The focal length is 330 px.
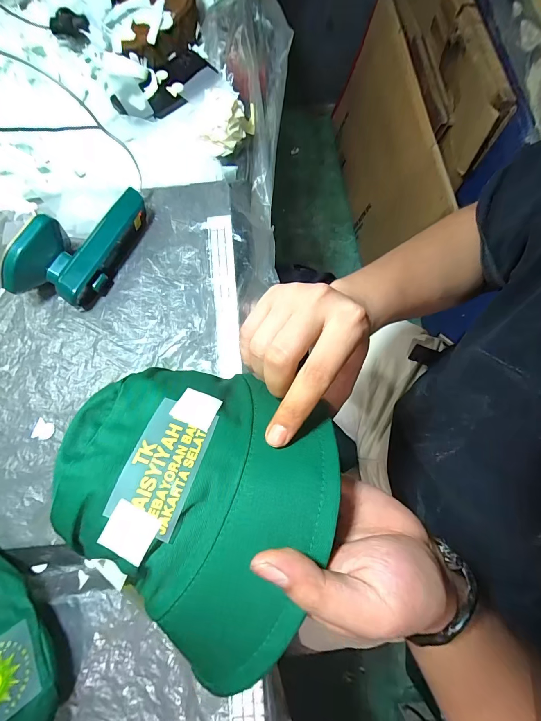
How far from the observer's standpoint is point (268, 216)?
50.3cm

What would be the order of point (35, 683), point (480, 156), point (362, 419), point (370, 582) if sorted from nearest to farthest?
point (370, 582)
point (35, 683)
point (362, 419)
point (480, 156)

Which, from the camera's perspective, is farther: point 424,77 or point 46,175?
point 424,77

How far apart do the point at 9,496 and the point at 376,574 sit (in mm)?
388

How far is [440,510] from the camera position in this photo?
33.0 centimetres

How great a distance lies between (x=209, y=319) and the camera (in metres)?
0.403

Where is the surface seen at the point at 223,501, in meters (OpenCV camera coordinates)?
(-0.025, 0.075, 0.175)

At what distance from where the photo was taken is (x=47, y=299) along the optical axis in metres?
0.417

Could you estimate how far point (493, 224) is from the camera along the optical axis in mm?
296

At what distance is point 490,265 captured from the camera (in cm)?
31.8

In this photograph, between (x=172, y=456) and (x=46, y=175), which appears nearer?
(x=172, y=456)

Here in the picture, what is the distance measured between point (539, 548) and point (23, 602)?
1.356 feet

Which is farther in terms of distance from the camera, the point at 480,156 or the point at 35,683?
the point at 480,156

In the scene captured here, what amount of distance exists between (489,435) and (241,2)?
0.676m

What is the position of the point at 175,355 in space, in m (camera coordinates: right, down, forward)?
(-0.115, -0.006, 0.392)

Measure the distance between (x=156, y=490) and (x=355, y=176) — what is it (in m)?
1.684

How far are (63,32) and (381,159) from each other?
1.331m

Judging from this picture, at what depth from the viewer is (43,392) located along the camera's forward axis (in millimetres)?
384

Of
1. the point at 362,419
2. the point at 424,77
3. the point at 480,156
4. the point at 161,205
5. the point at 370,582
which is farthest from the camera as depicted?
the point at 424,77

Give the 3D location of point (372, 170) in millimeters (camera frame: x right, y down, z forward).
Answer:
(461, -862, 1477)

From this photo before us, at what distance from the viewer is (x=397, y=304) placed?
0.291 metres

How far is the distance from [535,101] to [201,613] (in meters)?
1.093

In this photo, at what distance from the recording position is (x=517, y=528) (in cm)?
22.3
